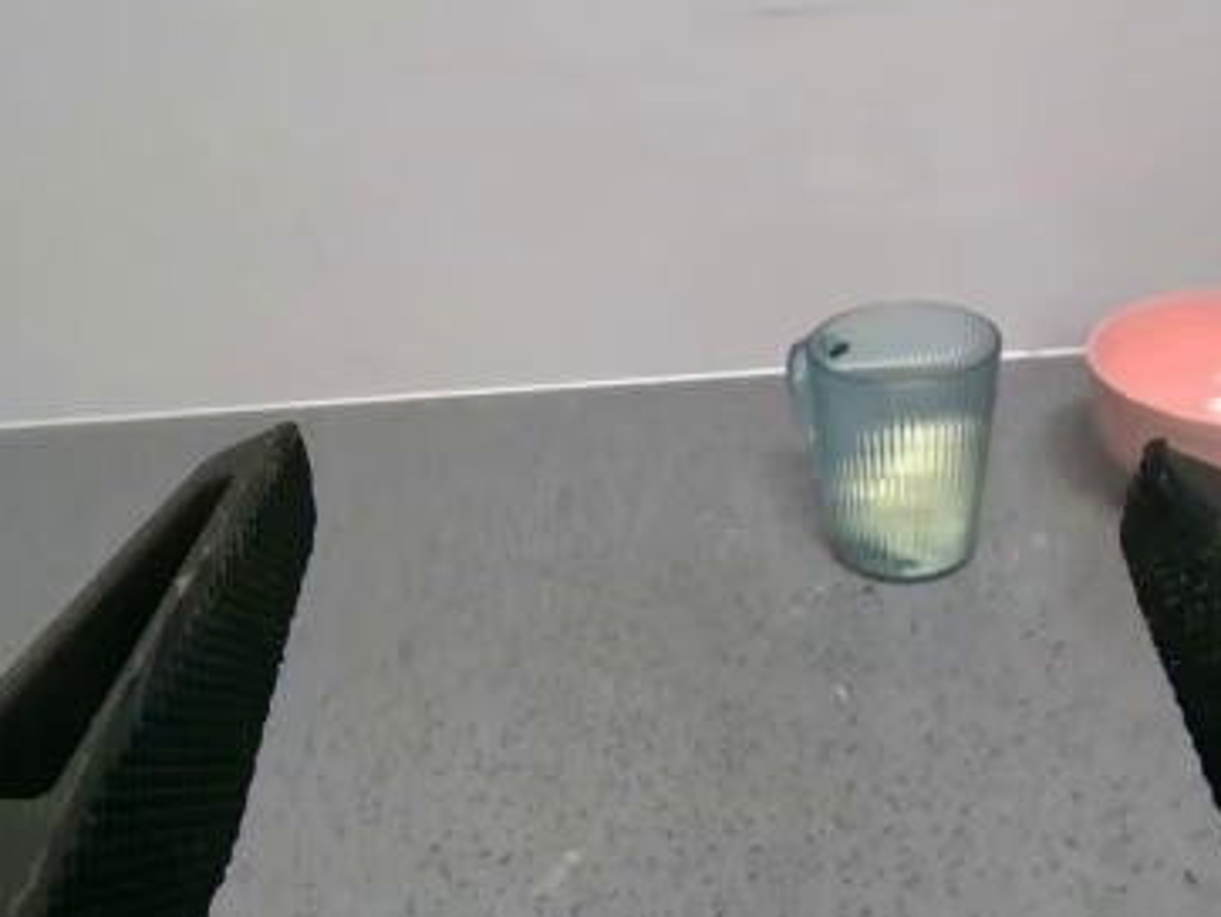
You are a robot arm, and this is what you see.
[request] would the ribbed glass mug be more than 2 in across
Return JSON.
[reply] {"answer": true}
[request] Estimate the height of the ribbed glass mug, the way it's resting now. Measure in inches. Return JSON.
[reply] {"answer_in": 4}
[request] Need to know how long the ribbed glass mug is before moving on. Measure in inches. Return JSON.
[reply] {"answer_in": 5}
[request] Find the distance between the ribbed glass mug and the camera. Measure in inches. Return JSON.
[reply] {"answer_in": 18}
